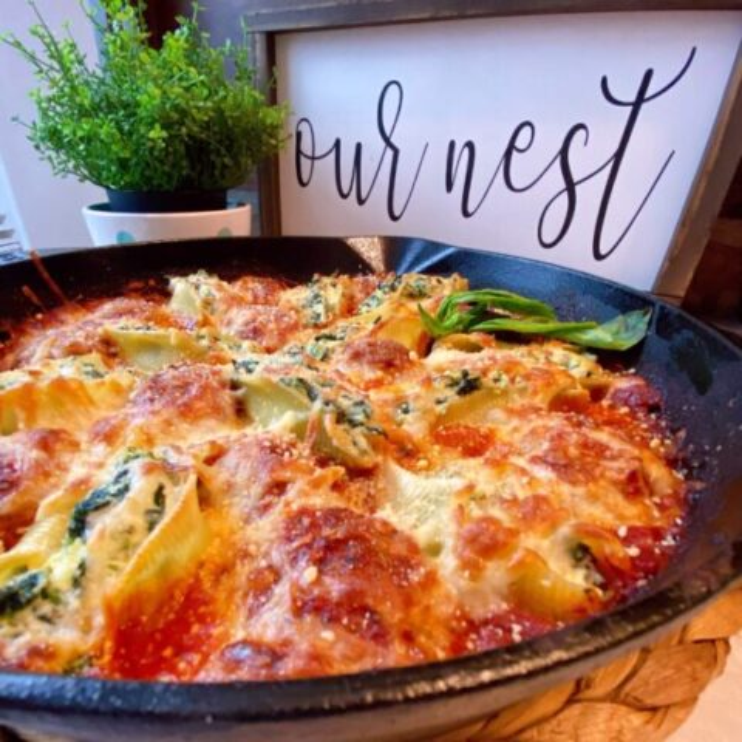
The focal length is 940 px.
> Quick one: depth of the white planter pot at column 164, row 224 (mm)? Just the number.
455
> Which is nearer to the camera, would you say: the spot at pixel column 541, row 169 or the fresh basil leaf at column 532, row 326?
fresh basil leaf at column 532, row 326
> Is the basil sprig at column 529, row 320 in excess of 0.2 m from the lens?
yep
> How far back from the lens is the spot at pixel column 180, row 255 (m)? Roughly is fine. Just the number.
0.45
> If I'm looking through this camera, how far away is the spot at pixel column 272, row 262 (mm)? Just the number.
471
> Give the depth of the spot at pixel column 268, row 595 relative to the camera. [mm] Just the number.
272
